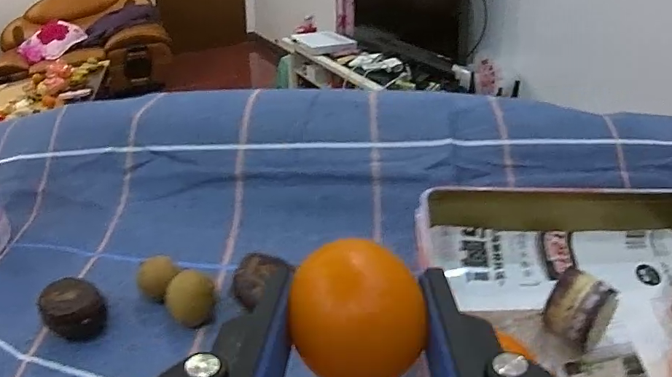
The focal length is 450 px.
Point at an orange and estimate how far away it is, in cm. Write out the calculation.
Position in the image: (355, 300)
Edge pixels: (288, 314), (426, 314)
Size in the image = 426 - 288 = 138 px
Real size ~ 3.3 cm
Distance = focal length * real size / size in the image = 450 * 3.3 / 138 = 10.8 cm
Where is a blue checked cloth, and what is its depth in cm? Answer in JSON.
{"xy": [278, 182], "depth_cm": 29.2}
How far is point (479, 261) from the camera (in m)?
0.248
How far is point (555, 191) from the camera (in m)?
0.242
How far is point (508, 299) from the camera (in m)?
0.226
